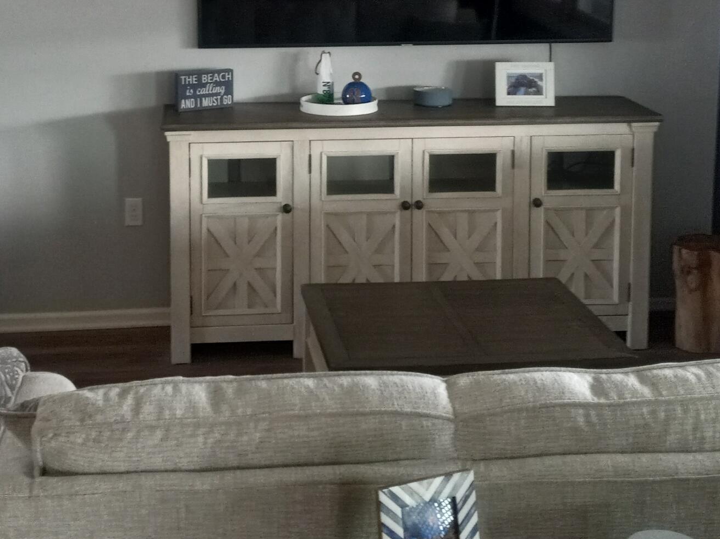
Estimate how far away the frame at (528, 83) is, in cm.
513.0
